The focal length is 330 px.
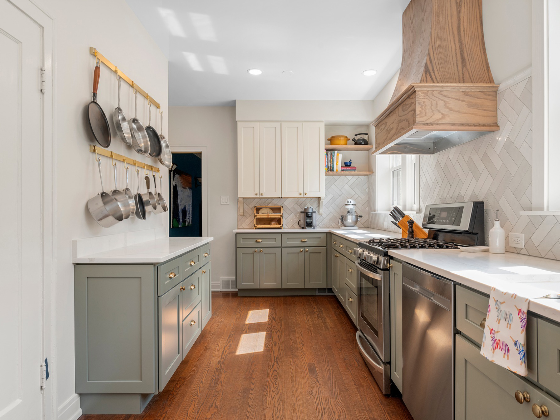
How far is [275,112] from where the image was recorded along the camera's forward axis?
4.53m

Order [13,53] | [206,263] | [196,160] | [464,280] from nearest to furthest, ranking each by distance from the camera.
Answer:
[464,280] → [13,53] → [206,263] → [196,160]

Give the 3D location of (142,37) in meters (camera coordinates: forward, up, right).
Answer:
(2.69, 1.40, -1.11)

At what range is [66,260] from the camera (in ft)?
5.80

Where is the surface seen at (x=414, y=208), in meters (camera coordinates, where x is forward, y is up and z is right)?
(3.54, 0.02, 1.47)

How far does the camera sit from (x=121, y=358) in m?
1.82

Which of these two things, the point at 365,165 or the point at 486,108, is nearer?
the point at 486,108

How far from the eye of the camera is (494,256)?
1771 millimetres

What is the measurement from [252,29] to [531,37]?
203cm

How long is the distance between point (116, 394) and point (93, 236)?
0.91 metres

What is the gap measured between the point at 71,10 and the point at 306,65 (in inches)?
87.4

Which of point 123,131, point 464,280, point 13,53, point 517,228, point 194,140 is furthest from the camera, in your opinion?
point 194,140

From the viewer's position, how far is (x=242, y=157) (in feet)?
14.8

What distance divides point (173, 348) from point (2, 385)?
86 cm

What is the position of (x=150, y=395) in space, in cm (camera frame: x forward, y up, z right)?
(202, -112, -78)

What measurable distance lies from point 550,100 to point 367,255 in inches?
51.9

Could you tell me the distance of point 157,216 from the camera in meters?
3.08

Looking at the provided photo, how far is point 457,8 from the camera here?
6.97 ft

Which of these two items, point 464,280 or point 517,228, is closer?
point 464,280

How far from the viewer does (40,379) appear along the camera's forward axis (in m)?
1.58

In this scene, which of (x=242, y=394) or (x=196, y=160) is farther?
(x=196, y=160)

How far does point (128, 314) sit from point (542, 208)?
7.37 feet

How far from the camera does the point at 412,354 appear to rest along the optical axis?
1.66 m
